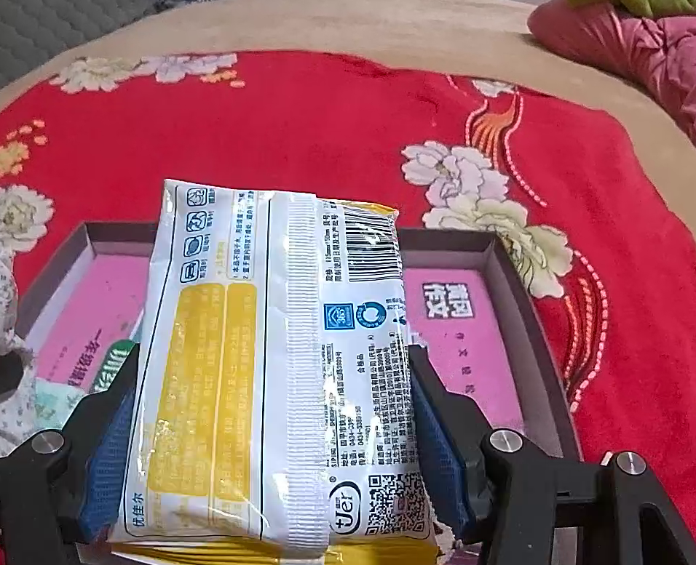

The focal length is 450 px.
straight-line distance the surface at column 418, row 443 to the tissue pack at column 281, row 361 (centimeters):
3.8
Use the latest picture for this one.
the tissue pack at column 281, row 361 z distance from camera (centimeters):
10.6
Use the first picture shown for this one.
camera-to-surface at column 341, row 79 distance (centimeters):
52.1
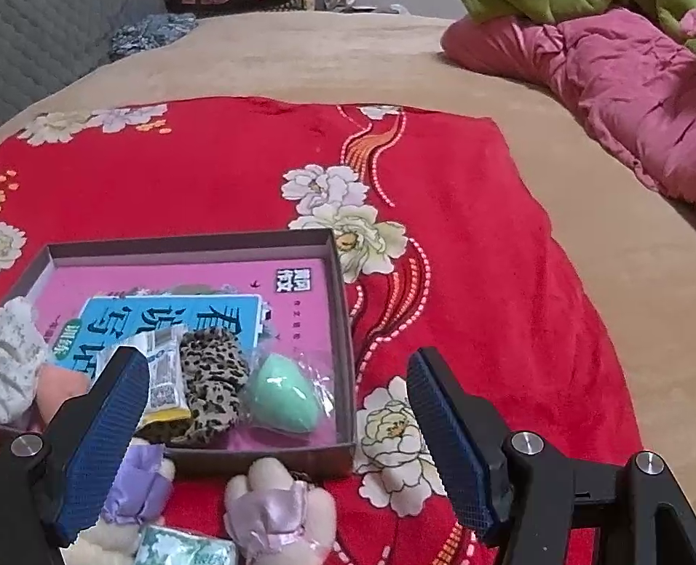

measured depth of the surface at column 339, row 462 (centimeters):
25.5
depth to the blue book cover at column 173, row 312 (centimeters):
36.4
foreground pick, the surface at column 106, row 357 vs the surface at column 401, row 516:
surface at column 401, row 516
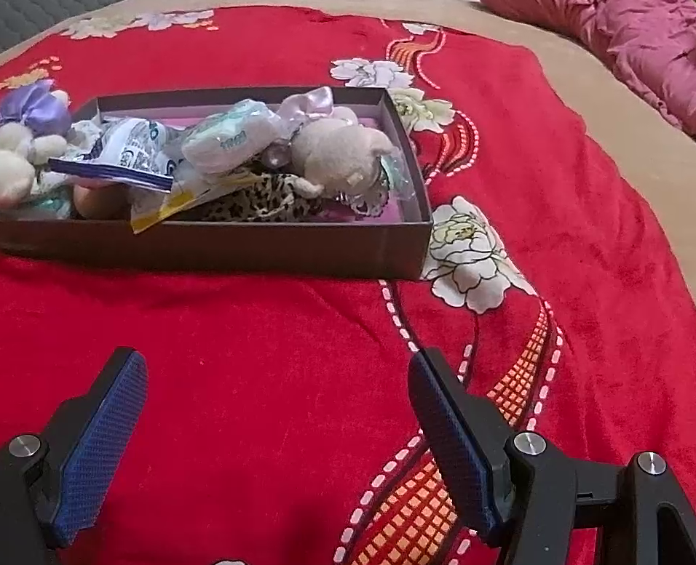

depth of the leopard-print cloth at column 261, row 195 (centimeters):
25.1
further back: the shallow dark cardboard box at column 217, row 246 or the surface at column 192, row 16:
surface at column 192, row 16
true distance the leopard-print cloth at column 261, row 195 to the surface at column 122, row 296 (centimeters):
10.0
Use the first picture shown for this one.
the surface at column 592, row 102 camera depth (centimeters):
62.2
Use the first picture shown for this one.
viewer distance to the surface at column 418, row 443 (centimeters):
9.9
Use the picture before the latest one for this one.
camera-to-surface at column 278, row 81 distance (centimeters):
85.4
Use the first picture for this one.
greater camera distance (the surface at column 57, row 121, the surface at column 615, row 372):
surface at column 57, row 121
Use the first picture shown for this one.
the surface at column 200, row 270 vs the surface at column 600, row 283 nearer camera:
surface at column 200, row 270
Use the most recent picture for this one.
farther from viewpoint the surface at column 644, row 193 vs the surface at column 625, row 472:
surface at column 644, row 193
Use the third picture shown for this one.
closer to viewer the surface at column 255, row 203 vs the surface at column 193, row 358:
surface at column 193, row 358
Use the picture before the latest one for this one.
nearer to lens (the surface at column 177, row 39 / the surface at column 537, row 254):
surface at column 537, row 254
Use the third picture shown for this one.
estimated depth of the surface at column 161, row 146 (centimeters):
24.4
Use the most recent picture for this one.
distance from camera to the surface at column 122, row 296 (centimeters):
23.5
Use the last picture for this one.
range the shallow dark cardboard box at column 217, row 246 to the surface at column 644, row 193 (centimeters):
41.4
